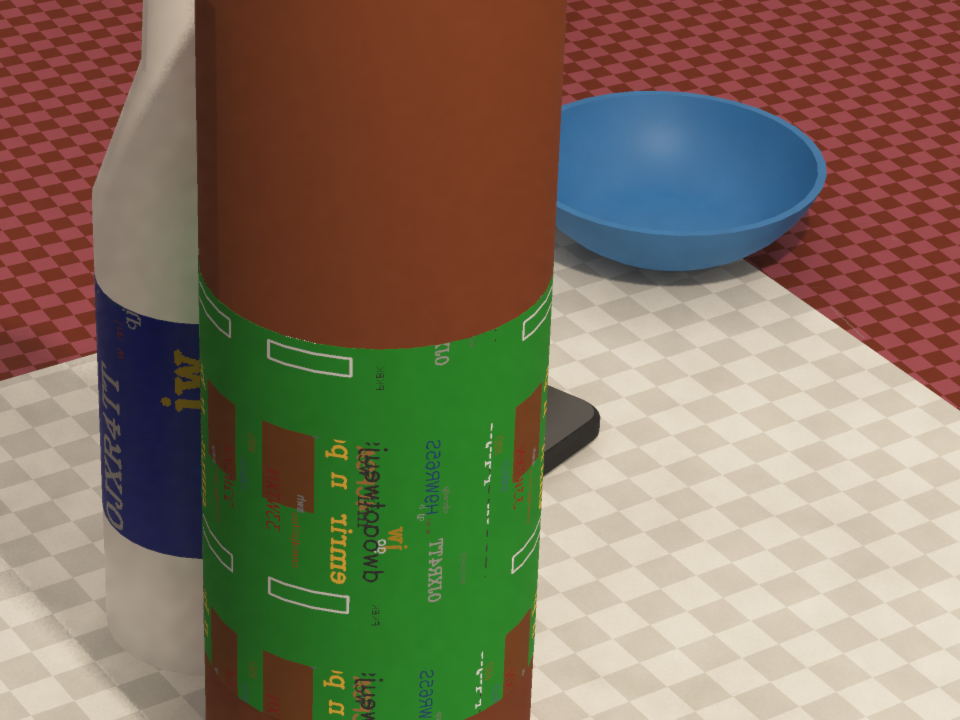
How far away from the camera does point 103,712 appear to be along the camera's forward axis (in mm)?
871

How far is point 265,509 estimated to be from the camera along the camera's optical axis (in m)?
0.78

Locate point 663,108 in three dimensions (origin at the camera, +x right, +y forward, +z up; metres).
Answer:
(0.067, 1.146, 0.092)

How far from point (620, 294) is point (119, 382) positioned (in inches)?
10.81

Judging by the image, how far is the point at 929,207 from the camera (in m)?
1.14

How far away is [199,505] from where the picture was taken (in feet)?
2.81

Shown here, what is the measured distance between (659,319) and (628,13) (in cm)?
24.6

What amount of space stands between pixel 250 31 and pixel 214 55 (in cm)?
1.8

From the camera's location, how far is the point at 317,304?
2.421 feet

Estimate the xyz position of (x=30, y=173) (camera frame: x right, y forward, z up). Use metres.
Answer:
(-0.163, 1.141, 0.068)

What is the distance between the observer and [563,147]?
3.708ft

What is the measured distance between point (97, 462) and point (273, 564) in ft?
0.69

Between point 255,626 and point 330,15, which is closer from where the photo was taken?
point 330,15

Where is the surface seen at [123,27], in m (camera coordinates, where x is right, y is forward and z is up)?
(-0.142, 1.249, 0.132)

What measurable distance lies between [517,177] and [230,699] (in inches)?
6.74

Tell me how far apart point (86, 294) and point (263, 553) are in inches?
12.00

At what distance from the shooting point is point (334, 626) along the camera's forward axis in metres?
0.78

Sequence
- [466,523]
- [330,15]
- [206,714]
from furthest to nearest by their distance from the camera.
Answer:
[206,714] > [466,523] > [330,15]

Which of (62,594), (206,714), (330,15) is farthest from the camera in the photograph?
(62,594)

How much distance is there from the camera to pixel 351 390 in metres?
0.75

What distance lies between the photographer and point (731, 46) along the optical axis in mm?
1252

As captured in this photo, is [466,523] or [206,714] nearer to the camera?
[466,523]
